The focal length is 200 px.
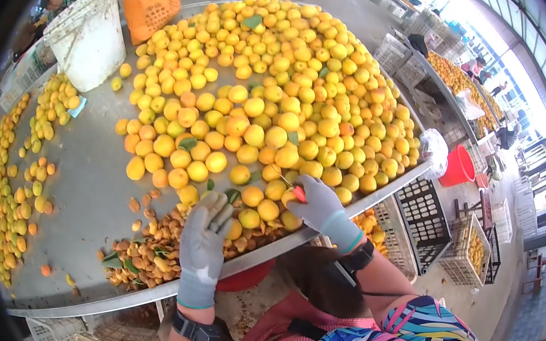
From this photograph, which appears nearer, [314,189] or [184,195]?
[314,189]

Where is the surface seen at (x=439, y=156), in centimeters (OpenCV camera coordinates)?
(60.7, -6.4, 55.7)

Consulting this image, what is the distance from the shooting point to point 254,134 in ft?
1.348

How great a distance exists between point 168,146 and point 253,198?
0.730 ft

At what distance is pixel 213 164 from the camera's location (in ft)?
1.332

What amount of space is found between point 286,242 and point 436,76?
1.552 m

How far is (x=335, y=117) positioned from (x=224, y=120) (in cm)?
27.8

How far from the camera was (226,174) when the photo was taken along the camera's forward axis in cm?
47.1

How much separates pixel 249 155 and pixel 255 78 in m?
0.279

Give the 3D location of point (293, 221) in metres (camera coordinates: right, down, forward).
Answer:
(0.039, 0.100, 0.386)

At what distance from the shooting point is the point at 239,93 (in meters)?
0.467

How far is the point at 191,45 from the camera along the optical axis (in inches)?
20.52

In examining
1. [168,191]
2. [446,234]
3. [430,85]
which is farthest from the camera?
[430,85]

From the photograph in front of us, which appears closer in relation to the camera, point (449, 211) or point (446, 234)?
point (446, 234)

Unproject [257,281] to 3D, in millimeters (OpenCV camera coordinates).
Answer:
(-51, 320, 525)

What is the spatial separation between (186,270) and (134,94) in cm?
48.6

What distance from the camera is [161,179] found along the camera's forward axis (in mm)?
373

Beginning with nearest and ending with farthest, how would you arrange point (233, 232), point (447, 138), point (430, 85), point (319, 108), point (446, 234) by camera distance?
1. point (233, 232)
2. point (319, 108)
3. point (446, 234)
4. point (447, 138)
5. point (430, 85)

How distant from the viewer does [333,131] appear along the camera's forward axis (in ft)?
1.534

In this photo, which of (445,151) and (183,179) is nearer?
(183,179)

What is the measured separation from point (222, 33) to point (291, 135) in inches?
16.97

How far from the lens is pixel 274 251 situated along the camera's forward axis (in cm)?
34.9

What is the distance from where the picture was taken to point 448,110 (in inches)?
64.86
